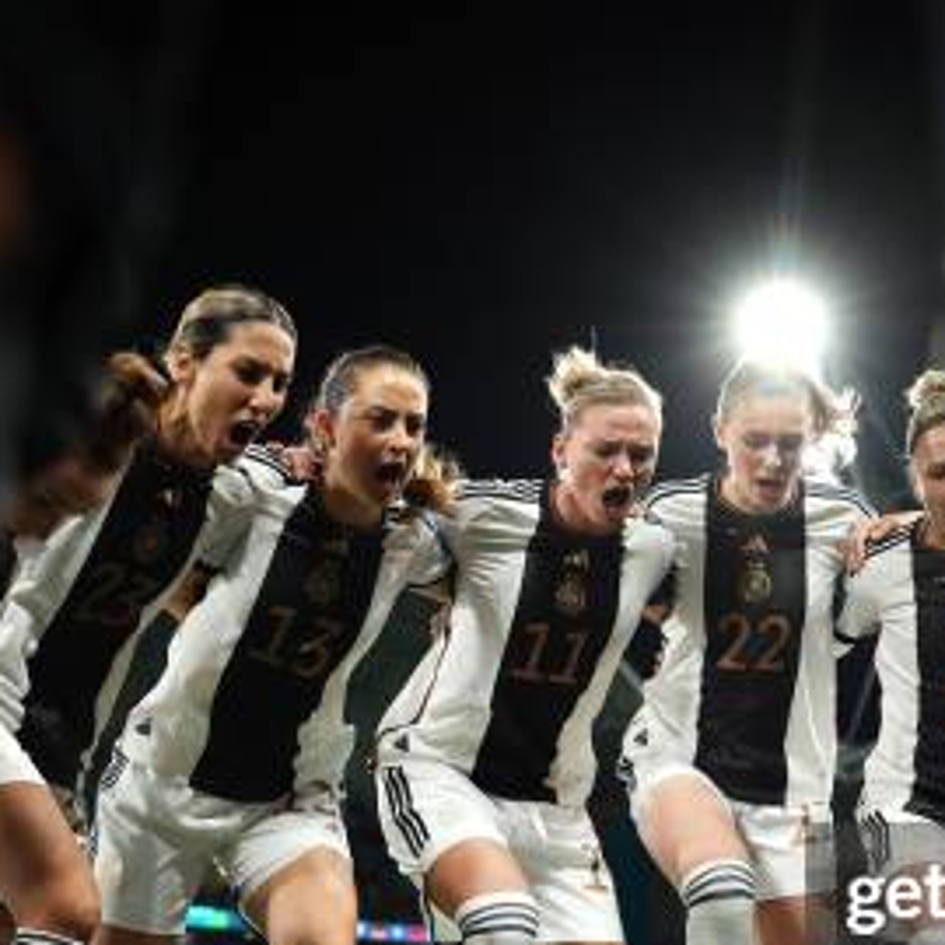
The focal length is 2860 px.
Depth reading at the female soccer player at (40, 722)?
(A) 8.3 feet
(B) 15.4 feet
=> B
